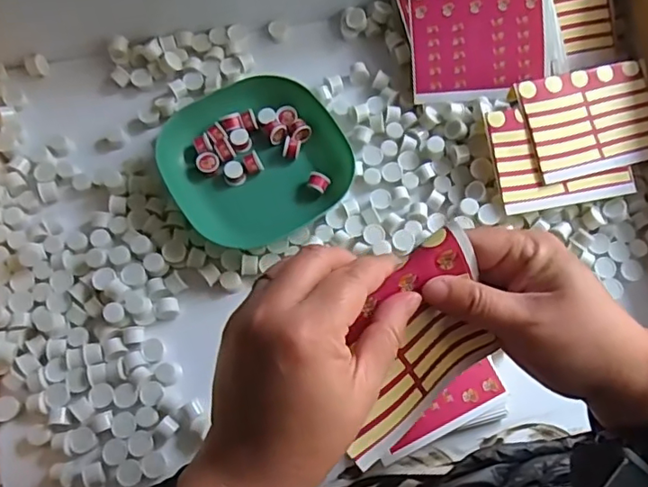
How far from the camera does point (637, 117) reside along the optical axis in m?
0.434

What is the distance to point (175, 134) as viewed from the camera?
45.4cm

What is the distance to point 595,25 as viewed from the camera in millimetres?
477

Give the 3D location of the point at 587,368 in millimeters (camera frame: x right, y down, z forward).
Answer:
(127, 60, 258)

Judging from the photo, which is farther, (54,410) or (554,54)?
(554,54)

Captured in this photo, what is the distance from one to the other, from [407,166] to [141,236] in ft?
0.718

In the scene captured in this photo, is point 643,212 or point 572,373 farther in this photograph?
point 643,212

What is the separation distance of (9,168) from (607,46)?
509mm

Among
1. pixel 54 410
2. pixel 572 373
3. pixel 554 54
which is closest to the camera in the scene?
pixel 572 373

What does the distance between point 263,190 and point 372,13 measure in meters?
0.188

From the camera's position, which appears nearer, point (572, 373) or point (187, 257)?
point (572, 373)

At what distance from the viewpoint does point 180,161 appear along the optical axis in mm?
453

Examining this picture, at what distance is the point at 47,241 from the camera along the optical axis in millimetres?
449

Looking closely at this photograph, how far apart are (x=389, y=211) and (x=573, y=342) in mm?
226

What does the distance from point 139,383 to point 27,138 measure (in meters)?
0.228

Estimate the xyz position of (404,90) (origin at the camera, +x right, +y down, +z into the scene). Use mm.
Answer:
(70, -131, 481)

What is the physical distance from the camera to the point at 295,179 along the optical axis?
18.09 inches

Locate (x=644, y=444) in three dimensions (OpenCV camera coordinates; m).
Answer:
(0.160, 0.100, 0.263)

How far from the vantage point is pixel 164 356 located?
41.9 centimetres

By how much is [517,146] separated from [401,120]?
0.101m

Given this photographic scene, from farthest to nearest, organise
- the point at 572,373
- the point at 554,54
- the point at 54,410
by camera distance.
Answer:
the point at 554,54 → the point at 54,410 → the point at 572,373

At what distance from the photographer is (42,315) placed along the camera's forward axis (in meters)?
0.426

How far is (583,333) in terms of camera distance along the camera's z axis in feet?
0.829
